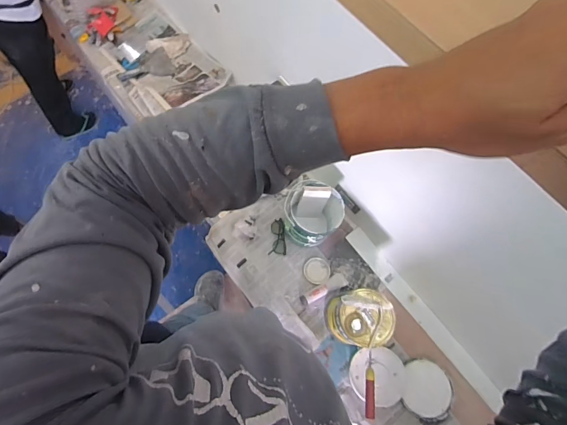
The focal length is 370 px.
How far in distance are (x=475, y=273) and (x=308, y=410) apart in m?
0.93

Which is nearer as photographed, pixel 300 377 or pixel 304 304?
pixel 300 377

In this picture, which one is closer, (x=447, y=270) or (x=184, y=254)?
(x=447, y=270)

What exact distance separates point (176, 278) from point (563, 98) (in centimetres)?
228.4

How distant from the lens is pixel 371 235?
4.675 ft

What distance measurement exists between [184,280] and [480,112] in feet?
7.37

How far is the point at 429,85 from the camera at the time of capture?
21.7 cm

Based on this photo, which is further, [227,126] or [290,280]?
[290,280]

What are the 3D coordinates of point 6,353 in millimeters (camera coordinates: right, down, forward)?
(-133, 68, 170)

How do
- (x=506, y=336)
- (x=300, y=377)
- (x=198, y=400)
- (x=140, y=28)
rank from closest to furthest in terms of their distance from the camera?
(x=198, y=400) → (x=300, y=377) → (x=506, y=336) → (x=140, y=28)

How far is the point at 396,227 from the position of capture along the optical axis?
129.3 cm

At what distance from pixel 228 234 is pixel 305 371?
3.226 feet

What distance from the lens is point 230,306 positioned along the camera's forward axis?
1519mm

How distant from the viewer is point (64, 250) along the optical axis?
223 mm

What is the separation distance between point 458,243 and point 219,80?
1089mm

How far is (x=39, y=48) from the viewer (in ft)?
6.09

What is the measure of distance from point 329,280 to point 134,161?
1174 mm

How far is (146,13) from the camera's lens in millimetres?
1657

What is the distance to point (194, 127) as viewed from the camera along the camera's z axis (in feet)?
0.84

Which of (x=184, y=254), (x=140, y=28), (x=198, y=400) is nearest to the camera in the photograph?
(x=198, y=400)

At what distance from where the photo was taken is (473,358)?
4.395 feet

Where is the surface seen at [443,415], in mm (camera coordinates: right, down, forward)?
(522, 672, 1356)

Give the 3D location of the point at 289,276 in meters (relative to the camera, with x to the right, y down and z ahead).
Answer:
(0.016, 0.230, 1.372)
